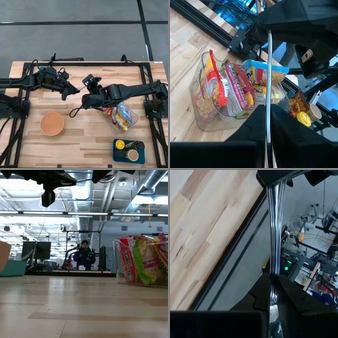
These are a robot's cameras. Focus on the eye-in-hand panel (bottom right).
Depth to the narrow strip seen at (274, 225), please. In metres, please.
~0.096 metres.
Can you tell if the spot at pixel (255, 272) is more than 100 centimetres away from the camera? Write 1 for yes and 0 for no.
1
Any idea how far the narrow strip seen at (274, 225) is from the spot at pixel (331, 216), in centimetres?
~401.5 centimetres.
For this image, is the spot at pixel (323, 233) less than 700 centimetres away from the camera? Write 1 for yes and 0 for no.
1
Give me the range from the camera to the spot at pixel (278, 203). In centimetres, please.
~9.5 centimetres.
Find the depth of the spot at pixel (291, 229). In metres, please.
~3.350 metres.
